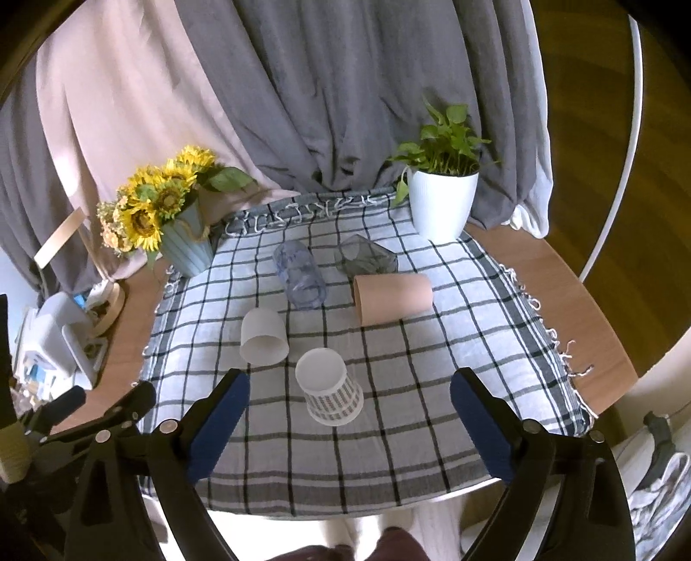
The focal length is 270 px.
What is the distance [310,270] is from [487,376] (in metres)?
0.309

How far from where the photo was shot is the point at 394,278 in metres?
0.374

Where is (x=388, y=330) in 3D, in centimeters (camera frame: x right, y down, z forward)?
(5.8, 5.1, 39.4)

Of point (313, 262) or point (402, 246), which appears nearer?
point (313, 262)

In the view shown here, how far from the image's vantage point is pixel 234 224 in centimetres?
61.4

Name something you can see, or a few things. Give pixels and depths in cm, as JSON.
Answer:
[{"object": "white planter", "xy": [442, 202], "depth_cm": 44.4}, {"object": "checked cloth", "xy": [388, 436], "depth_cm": 28.8}, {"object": "wooden table", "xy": [561, 276], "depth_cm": 42.6}, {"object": "sunflower pot", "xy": [186, 246], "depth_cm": 48.0}]

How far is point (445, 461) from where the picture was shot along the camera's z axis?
25.6 centimetres

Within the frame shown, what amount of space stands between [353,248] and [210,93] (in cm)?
50.2

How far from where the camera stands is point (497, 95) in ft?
1.105

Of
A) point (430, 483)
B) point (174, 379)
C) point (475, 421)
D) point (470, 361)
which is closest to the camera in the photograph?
point (475, 421)

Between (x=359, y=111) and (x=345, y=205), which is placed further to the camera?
(x=345, y=205)

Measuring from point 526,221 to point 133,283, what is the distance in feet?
3.467

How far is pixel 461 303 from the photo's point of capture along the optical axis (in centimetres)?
40.9

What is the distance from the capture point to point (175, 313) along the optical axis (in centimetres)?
47.0

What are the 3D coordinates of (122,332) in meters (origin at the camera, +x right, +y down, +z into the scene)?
(-0.543, 0.086, 0.458)

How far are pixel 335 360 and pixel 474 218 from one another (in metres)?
0.488

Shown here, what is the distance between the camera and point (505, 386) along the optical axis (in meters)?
0.304

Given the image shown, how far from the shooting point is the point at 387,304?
36.1cm
